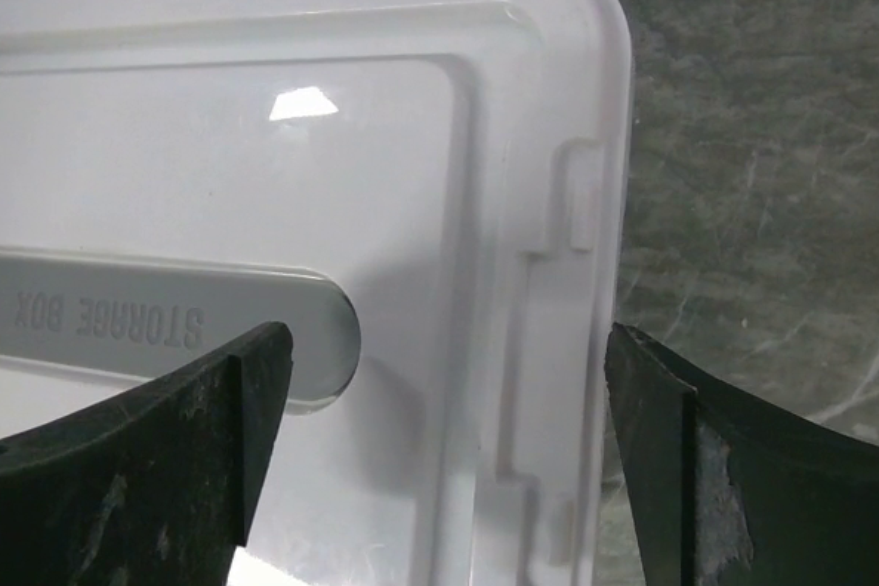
<question>Measure the gap from the fingertips to the lid.
A: 6.6cm
B: 17.7cm
C: 10.8cm
D: 29.0cm</question>
<answer>A: 6.6cm</answer>
